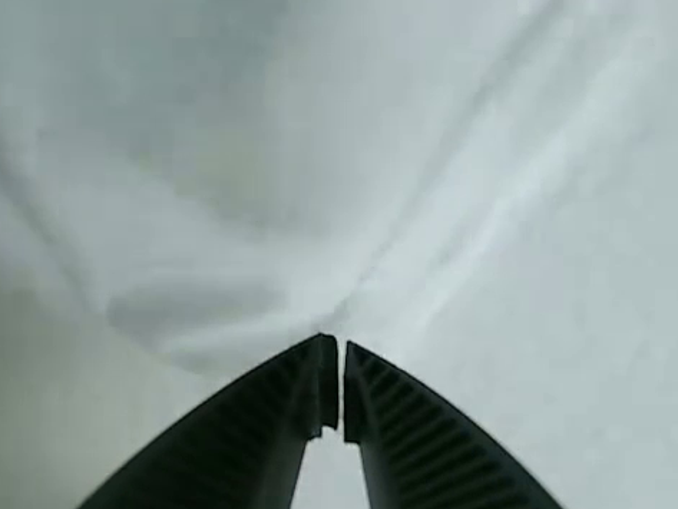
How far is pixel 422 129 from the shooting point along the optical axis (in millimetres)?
160

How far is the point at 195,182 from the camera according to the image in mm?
170

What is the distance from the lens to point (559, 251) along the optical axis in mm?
169

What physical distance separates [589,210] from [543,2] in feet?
0.171

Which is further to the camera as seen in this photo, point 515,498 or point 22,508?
point 22,508

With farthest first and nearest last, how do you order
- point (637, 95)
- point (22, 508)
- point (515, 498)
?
point (22, 508) → point (637, 95) → point (515, 498)

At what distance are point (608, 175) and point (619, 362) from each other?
0.179ft

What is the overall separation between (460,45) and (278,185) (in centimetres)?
5.7

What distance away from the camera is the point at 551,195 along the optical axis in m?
0.163

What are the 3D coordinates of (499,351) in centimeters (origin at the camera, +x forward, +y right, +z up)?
(18.1, 4.6, -2.8)

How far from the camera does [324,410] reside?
126 mm

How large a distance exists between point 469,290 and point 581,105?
5.5 centimetres

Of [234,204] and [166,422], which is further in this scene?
[166,422]

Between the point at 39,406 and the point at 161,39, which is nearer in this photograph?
the point at 161,39

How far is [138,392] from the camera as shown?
0.195 metres

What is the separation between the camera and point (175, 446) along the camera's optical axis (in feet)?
0.326

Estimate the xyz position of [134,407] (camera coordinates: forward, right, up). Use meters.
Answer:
(0.197, -0.061, -0.046)

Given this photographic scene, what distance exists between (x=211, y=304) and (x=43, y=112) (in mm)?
64

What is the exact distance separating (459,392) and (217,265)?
7.8 cm

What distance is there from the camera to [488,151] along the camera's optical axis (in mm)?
161

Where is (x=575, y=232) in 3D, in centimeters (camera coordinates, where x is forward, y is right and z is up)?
(16.6, 6.2, 0.6)

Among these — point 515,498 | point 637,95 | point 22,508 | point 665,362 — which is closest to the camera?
point 515,498

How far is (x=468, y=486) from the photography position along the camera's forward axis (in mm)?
91
